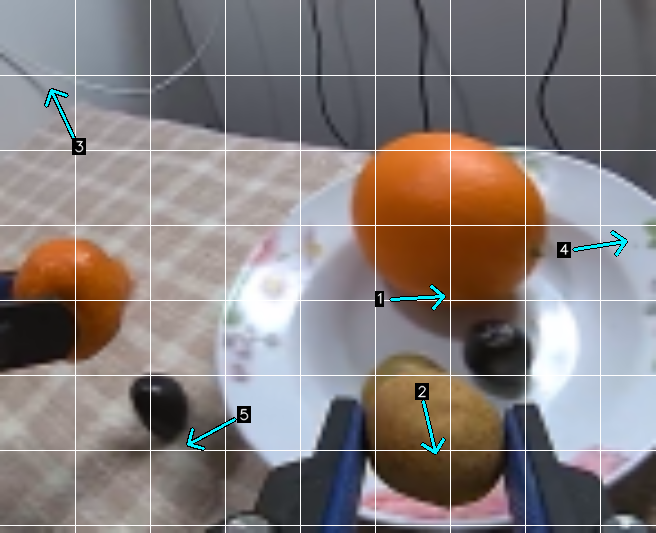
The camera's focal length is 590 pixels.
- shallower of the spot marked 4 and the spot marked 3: the spot marked 4
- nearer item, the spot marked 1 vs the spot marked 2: the spot marked 2
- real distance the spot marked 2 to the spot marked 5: 0.149 m
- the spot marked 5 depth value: 0.226 m
